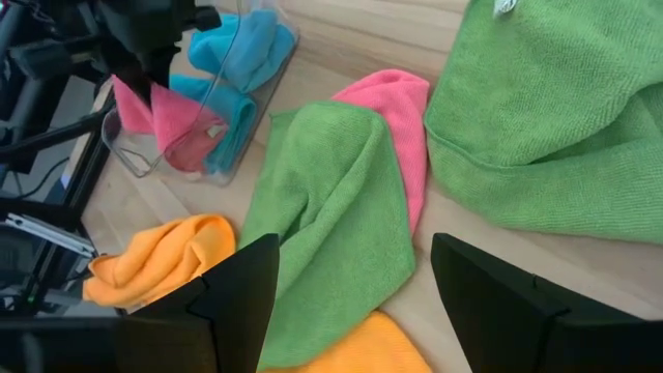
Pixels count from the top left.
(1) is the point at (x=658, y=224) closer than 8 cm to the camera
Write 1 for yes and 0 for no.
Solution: 0
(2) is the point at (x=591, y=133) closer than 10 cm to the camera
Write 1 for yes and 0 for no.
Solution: 0
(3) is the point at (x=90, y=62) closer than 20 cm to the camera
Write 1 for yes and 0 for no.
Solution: 0
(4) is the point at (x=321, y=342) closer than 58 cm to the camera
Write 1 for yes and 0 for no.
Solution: 1
